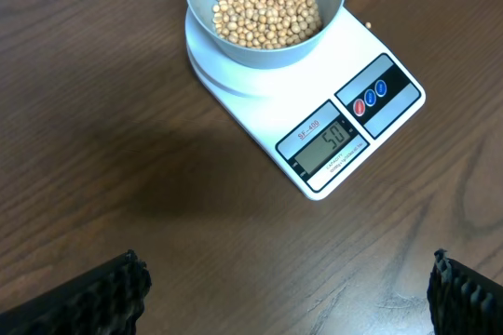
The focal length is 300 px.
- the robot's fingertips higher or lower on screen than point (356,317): Higher.
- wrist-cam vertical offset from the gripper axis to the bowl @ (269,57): 4.7 cm up.
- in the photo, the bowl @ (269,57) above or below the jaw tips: Above.
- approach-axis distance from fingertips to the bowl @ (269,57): 16.5 cm.
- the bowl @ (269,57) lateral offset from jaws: 1.5 cm to the left.
